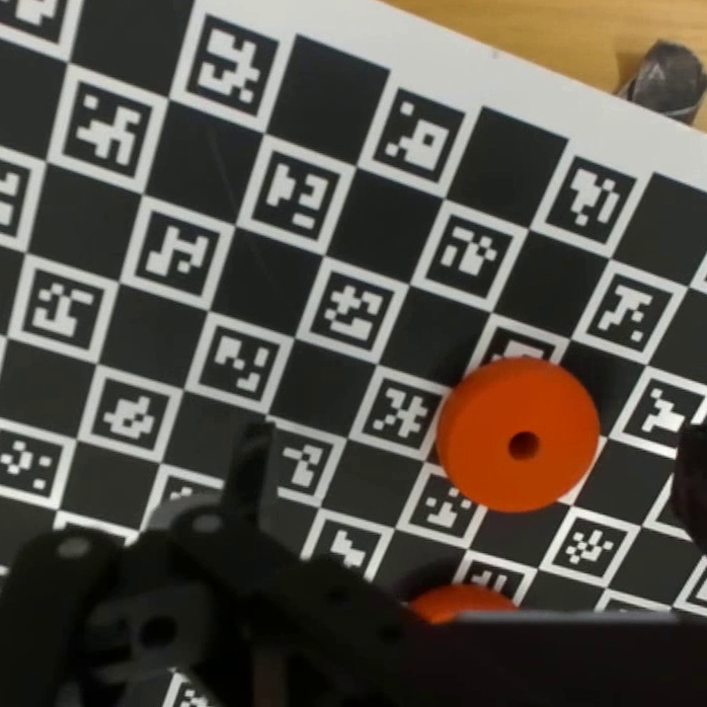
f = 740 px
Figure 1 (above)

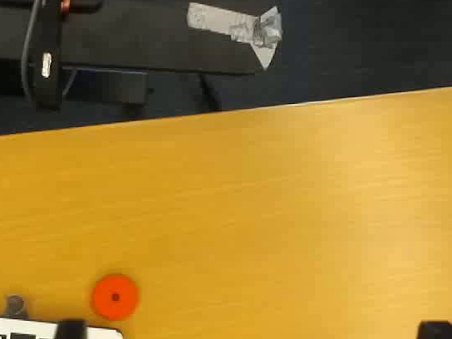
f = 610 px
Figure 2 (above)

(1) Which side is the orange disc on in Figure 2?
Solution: Left.
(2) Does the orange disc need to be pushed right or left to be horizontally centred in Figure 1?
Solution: Left.
